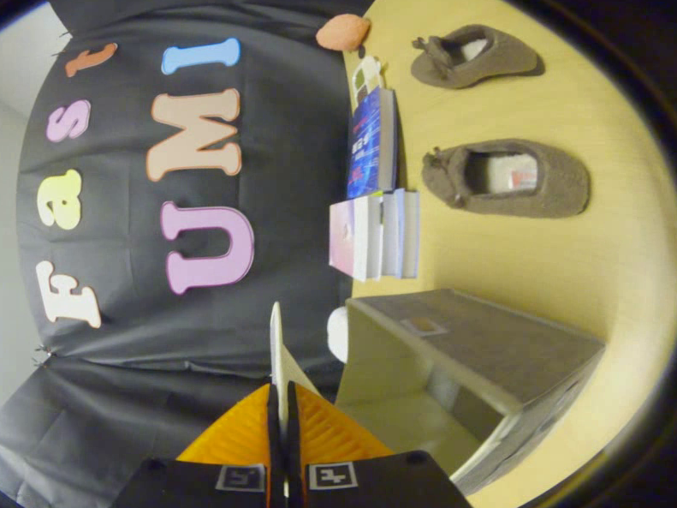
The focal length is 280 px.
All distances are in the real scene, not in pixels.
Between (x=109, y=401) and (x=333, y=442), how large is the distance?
105.8cm

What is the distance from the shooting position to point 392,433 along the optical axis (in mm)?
275

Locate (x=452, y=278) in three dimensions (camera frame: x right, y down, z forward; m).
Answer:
(0.169, 0.037, 0.390)

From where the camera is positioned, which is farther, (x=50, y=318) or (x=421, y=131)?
(x=50, y=318)

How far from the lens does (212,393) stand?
2.496ft

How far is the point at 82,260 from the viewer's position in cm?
70.6

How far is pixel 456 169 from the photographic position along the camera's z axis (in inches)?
11.11

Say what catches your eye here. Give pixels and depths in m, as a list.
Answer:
- blue-covered book (373,143): 0.512 m

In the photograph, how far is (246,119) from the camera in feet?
2.626

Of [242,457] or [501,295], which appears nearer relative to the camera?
[242,457]

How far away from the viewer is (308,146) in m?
0.868

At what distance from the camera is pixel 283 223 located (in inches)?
34.98

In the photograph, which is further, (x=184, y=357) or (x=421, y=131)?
(x=184, y=357)

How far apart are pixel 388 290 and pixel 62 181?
1.198 metres

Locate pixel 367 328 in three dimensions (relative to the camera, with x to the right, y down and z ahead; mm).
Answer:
(37, 99, 320)

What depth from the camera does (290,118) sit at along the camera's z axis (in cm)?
83.7

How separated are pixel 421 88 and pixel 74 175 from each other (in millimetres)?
1123

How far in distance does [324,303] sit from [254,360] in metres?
0.358
